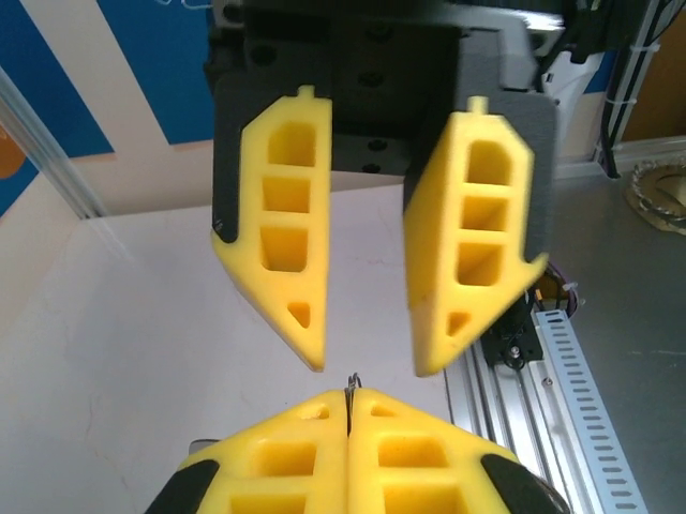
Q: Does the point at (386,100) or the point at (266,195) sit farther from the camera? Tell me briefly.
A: The point at (386,100), I'd say.
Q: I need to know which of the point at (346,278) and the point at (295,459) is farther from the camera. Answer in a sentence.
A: The point at (346,278) is further.
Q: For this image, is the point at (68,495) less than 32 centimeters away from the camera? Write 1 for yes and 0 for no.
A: 0
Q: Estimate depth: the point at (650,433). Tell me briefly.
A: Roughly 45.4 centimeters from the viewpoint.
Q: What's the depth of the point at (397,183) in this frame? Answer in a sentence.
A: That's 81.2 centimeters.
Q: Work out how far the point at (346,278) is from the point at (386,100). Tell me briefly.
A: Roughly 55.2 centimeters in a straight line.
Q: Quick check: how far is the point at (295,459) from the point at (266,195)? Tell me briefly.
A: Close to 5.6 centimeters.
